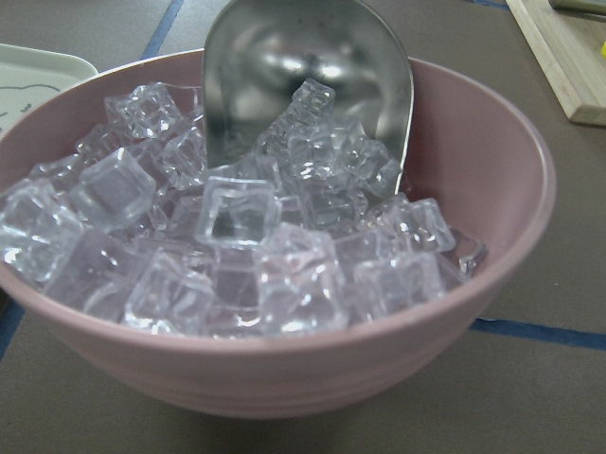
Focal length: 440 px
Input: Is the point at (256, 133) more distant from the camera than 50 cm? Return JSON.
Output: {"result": false}
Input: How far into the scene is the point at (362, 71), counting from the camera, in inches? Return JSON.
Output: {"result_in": 8.4}
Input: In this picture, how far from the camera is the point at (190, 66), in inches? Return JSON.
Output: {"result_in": 8.5}
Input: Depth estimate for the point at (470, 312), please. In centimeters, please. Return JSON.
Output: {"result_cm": 12.6}
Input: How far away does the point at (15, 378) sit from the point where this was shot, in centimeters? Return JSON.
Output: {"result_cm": 19.9}
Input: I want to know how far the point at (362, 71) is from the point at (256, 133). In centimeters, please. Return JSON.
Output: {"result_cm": 6.2}
